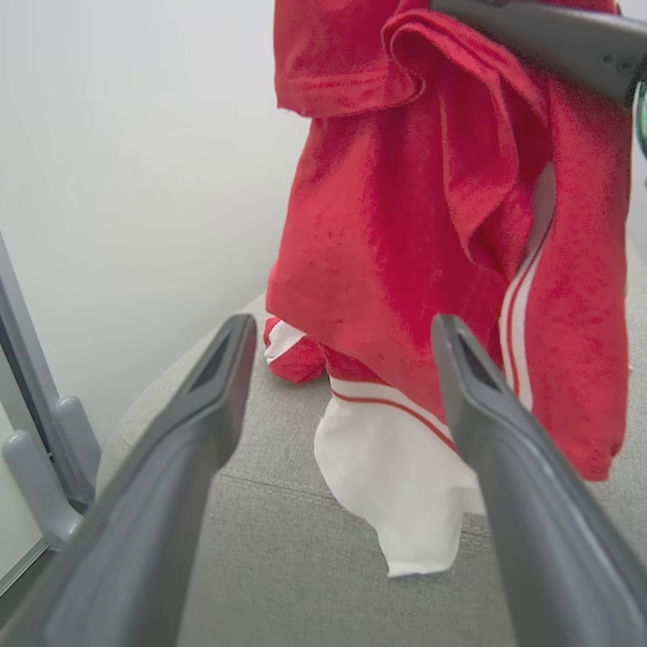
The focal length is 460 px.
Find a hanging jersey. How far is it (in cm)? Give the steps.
Pixel: (414, 206)
Edge pixels: (271, 272), (625, 275)
Apparent size = sqrt((625 - 271)^2 + (275 - 272)^2) = 354 px
True size ≈ 15.7 cm
Distance from the camera = focal length * true size / apparent size = 460 * 15.7 / 354 = 20.4 cm
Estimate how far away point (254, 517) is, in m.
0.337
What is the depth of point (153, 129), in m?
0.765
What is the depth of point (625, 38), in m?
0.136
